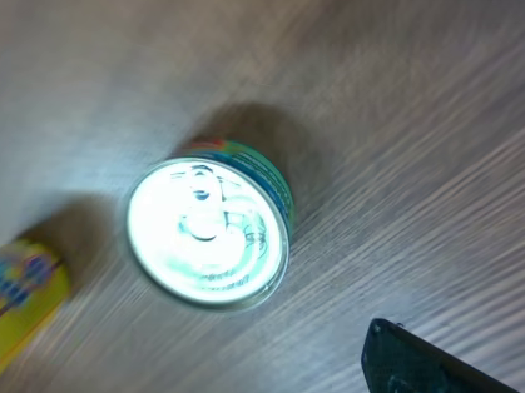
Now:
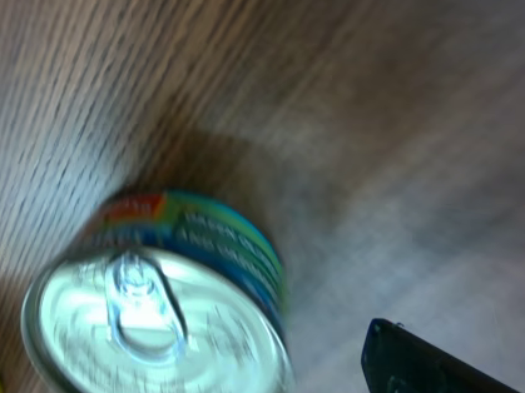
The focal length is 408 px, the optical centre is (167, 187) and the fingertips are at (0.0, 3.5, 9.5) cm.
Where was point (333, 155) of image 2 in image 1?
[336, 130]
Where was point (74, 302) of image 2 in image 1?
[160, 195]
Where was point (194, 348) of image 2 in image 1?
[231, 235]
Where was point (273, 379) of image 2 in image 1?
[276, 265]
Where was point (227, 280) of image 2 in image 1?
[259, 188]
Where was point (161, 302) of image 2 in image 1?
[216, 199]
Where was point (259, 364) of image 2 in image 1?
[270, 254]
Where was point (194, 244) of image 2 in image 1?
[243, 165]
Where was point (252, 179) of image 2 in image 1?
[282, 140]
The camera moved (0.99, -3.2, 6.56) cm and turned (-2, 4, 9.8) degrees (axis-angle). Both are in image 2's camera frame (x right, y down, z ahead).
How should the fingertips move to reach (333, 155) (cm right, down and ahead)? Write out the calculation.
Match in image 1: (336, 130)
Lens distortion: small
With the camera's turn undone = (336, 130) rotated by (2, -4, -9.8) degrees = (292, 92)
Parallax in y = 92 − 155 = -63 px
Pixels from centre = 92 − 187 = -95 px
Depth = (focal length × move down − pixels from centre × move ahead) / parallax = (408 × (-3.2) − (-95) × 6.56) / (-63) = (-1305.6 − (-623.2)) / (-63) = -682.4 / (-63) = 10.8 cm
Right of the camera = (x − centre x) × depth / focal length = (333 − 167) × 10.8 / 408 = 4.4 cm
Down from the camera = (y − centre y) × depth / focal length = (155 − 187) × 10.8 / 408 = -0.8 cm
From the fingertips = (right, down, depth) − fingertips = (4.4, -0.8, 10.8) − (0.0, 3.5, 9.5) = (4.4, -4.3, 1.3) cm
If I closed now, would that point be between the fingertips? no
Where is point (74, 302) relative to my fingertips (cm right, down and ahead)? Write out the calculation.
Match in image 1: (160, 195)
Lens distortion: small
With the camera's turn undone = (160, 195) rotated by (2, -4, -9.8) degrees = (132, 184)
Parallax in y = 184 − 302 = -118 px
Pixels from centre = 184 − 187 = -3 px
Depth = (focal length × move down − pixels from centre × move ahead) / parallax = (408 × (-3.2) − (-3) × 6.56) / (-118) = (-1305.6 − (-19.68)) / (-118) = -1285.92 / (-118) = 10.9 cm
Right of the camera = (x − centre x) × depth / focal length = (74 − 167) × 10.9 / 408 = -2.5 cm
Down from the camera = (y − centre y) × depth / focal length = (302 − 187) × 10.9 / 408 = 3.1 cm
From the fingertips = (right, down, depth) − fingertips = (-2.5, 3.1, 10.9) − (0.0, 3.5, 9.5) = (-2.5, -0.4, 1.4) cm
If I closed now, would that point be between the fingertips? maybe
